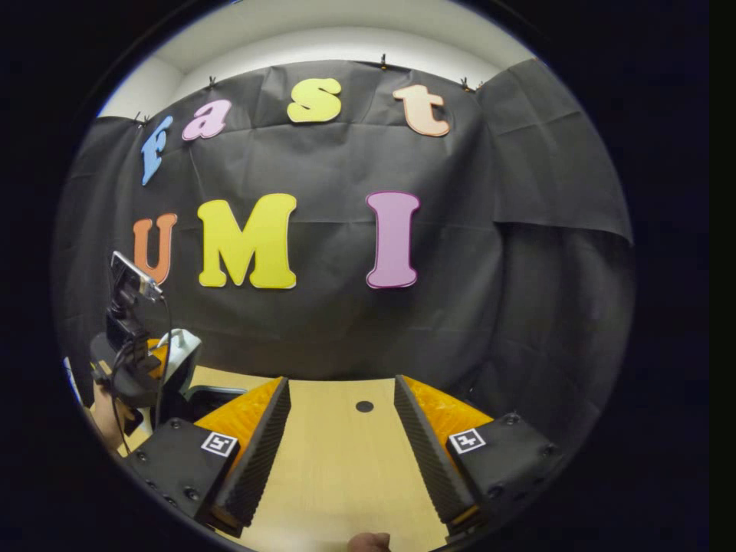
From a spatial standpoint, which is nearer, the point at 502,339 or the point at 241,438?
the point at 241,438

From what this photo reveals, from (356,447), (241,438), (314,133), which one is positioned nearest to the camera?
(241,438)

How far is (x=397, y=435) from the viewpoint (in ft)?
1.805

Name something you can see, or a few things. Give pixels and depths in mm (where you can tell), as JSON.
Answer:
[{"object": "wooden table", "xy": [341, 460], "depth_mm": 442}, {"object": "white lid", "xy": [179, 343]}]

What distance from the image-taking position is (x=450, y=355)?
0.849m

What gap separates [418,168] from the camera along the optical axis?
0.726 metres

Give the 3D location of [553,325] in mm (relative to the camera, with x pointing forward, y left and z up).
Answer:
(640, -618, -160)

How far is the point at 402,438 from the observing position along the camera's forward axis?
0.537 metres

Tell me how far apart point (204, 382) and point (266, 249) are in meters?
0.602

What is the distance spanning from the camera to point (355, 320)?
2.521 ft

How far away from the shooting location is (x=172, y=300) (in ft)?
2.215

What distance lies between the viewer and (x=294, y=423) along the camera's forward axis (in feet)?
1.863

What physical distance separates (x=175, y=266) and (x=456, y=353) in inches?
42.26

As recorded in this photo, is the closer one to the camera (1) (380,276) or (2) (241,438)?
(2) (241,438)

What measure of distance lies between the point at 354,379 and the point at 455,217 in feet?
2.366

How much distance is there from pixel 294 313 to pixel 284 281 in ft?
0.381

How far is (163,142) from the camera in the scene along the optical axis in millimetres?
578

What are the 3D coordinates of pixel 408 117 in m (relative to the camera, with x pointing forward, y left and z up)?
(0.709, -0.160, 0.636)
